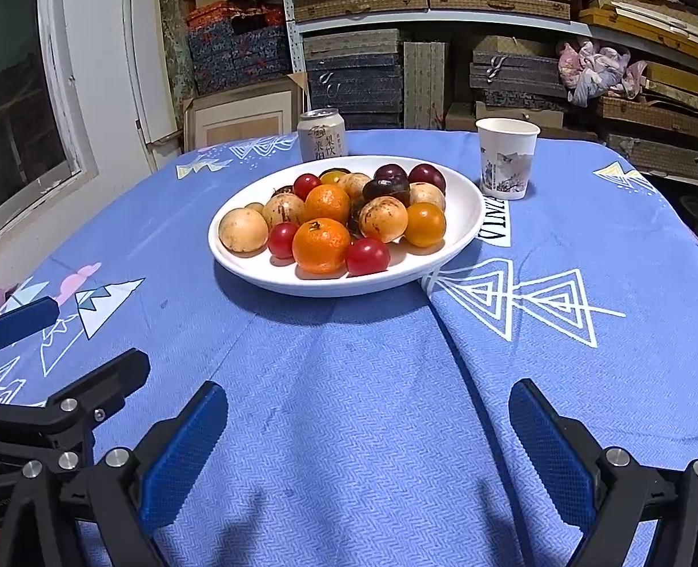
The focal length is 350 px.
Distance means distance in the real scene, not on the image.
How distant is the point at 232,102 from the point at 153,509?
1605 millimetres

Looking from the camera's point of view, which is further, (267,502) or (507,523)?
(267,502)

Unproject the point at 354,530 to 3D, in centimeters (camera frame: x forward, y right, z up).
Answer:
(13.2, 0.1, -11.3)

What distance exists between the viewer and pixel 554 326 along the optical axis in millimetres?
210

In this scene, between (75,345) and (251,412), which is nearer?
(251,412)

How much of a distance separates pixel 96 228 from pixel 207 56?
1400 millimetres

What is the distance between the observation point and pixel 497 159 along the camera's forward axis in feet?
1.12

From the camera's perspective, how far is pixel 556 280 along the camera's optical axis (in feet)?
0.81

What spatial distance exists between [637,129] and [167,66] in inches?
80.96

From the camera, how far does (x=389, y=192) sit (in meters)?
0.28

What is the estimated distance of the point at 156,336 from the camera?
10.02 inches

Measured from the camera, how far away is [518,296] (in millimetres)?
239

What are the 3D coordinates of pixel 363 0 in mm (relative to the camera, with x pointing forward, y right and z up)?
(1005, 36, 1064)

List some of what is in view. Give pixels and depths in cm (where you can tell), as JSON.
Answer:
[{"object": "paper cup", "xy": [506, 158], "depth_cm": 33.4}, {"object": "white plate", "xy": [458, 232]}, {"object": "drink can", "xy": [322, 135], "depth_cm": 43.1}, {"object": "blue tablecloth", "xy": [367, 352], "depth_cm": 22.0}]

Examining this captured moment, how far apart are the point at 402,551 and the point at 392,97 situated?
56.71 inches

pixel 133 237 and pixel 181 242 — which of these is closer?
pixel 181 242

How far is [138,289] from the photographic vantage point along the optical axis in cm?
31.3

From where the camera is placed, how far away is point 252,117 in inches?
53.00
